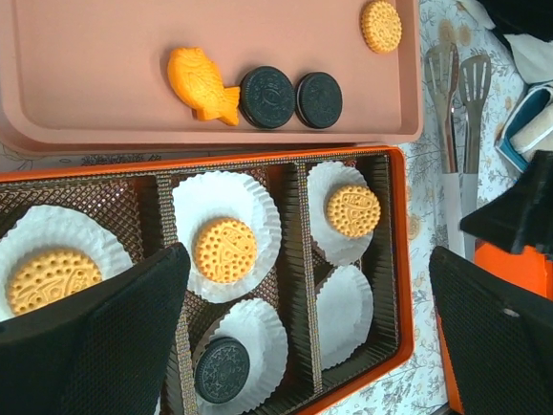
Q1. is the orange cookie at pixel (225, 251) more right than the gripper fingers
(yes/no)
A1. No.

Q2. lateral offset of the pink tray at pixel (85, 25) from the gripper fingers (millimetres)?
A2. Left: 136 millimetres.

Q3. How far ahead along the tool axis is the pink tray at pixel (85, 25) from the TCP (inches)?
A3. Approx. 6.0 inches.

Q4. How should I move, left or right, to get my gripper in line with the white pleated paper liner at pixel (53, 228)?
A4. Left.

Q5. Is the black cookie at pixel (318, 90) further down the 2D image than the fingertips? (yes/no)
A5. No.

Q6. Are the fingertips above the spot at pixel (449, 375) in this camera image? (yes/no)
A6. Yes.

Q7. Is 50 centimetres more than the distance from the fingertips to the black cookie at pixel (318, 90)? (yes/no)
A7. Yes.

